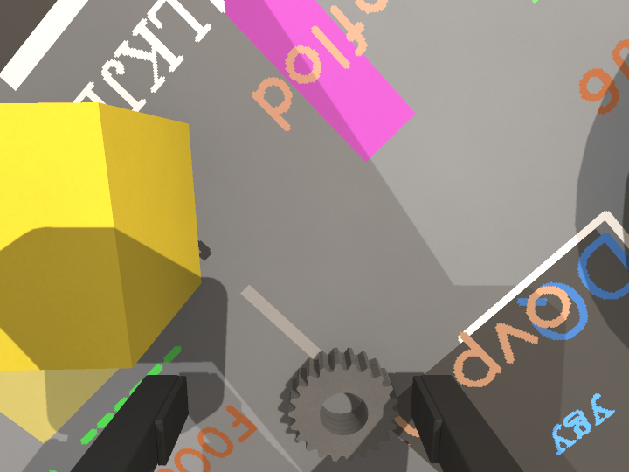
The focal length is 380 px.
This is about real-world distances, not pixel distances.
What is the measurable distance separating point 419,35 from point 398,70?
0.033 ft

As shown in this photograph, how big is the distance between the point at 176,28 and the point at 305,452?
136mm

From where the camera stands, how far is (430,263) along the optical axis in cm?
11.5

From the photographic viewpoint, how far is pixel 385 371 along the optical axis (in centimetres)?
12.1

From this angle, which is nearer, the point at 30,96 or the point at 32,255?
the point at 32,255

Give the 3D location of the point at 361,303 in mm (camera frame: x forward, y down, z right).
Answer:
(118, 21, 14)

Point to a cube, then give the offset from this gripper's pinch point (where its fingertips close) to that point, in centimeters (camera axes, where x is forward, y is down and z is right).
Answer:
(92, 233), offset (-4.6, -4.7, -3.4)

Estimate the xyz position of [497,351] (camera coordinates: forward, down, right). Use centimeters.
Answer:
(12.2, 3.7, 5.9)

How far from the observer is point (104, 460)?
78 mm

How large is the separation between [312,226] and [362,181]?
0.065 feet

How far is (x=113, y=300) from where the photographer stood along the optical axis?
67 millimetres

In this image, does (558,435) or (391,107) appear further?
(558,435)

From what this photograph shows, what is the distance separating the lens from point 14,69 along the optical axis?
0.333 feet

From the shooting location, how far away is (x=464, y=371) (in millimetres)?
123

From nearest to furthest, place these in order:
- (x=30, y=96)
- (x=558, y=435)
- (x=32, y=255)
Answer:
(x=32, y=255)
(x=30, y=96)
(x=558, y=435)

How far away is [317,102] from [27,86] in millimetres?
78

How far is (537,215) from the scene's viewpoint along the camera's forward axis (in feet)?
0.369

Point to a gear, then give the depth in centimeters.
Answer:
[349, 425], 12.0 centimeters

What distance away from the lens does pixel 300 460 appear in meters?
0.129
